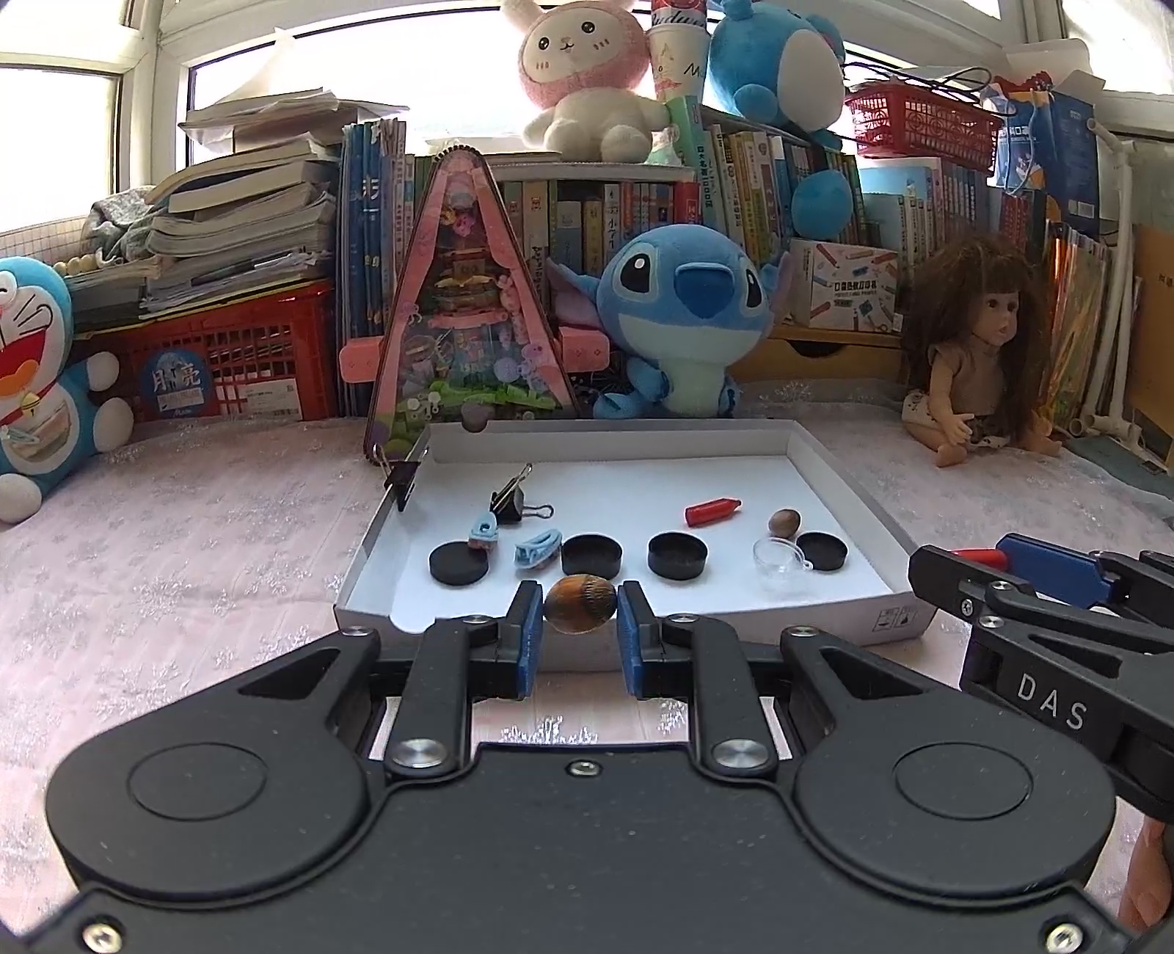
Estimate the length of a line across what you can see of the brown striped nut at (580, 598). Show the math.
Real span ~ 1.7 cm
Edges: (580, 574), (580, 633)
Apparent span = 633 - 574 = 59 px
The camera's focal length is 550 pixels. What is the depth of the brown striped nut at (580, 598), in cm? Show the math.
Depth = focal length * real span / apparent span = 550 * 1.7 / 59 = 15.8 cm
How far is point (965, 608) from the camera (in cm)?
13.0
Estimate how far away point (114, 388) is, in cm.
42.5
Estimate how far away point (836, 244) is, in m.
0.512
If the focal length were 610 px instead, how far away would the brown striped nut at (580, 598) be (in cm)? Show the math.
Depth = focal length * real span / apparent span = 610 * 1.7 / 59 = 17.6 cm
